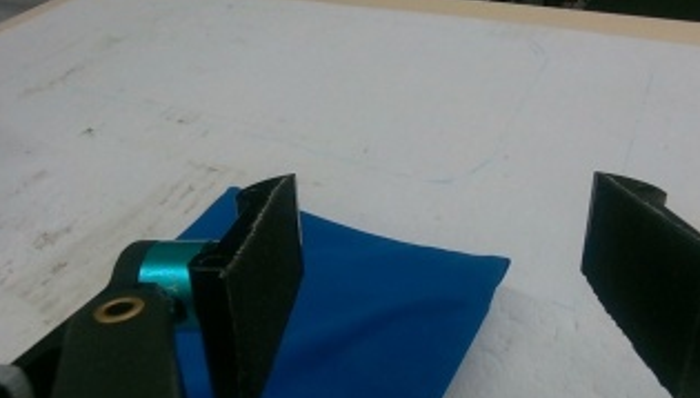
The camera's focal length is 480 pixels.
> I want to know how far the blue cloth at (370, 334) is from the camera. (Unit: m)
roughly 0.202 m
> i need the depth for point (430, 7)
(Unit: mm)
roughly 448 mm
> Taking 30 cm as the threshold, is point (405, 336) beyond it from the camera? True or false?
false
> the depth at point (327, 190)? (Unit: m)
roughly 0.287 m
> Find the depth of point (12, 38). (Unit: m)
roughly 0.579 m
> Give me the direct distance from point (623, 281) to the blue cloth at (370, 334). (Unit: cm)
roughly 12.9 cm
